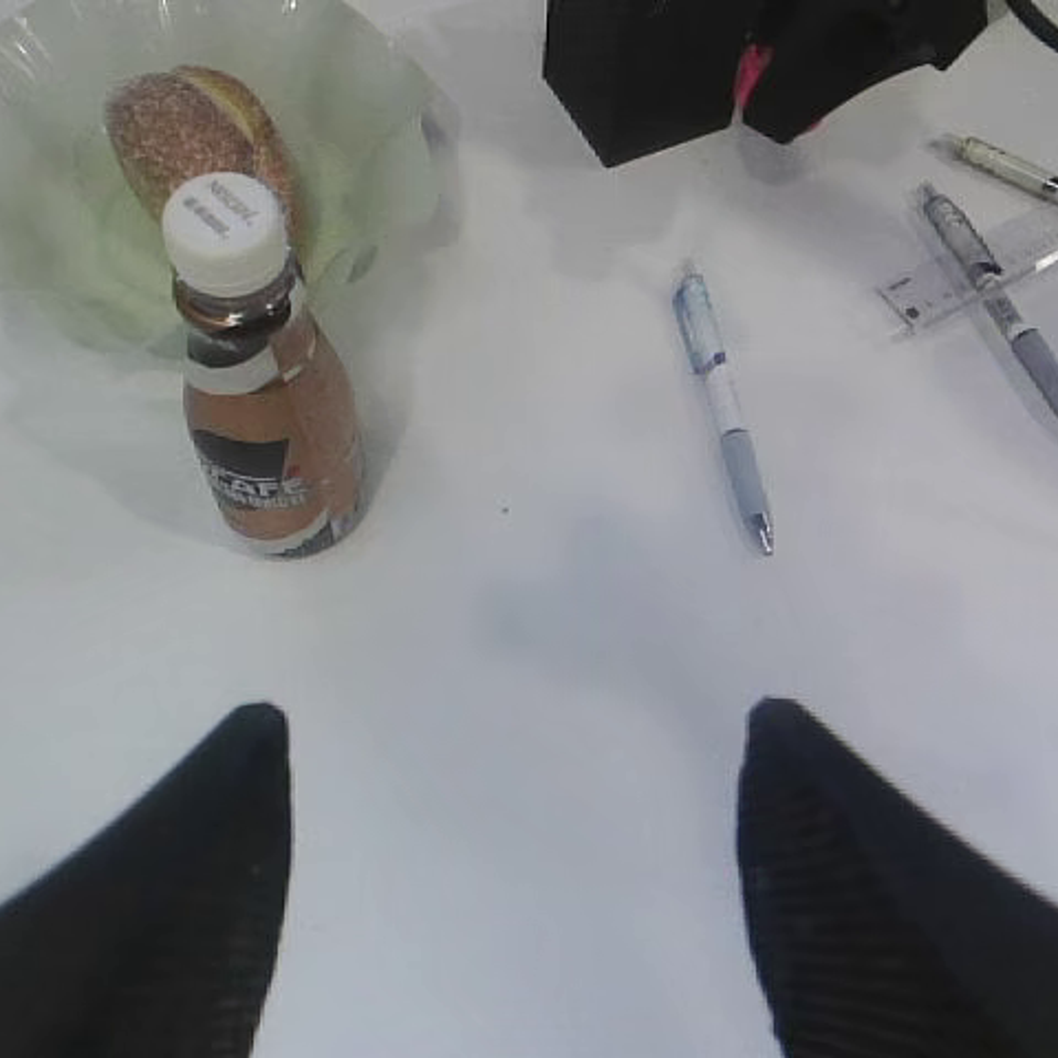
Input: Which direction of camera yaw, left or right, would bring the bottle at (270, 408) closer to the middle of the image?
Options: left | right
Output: left
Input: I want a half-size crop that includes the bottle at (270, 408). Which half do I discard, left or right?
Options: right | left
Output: right
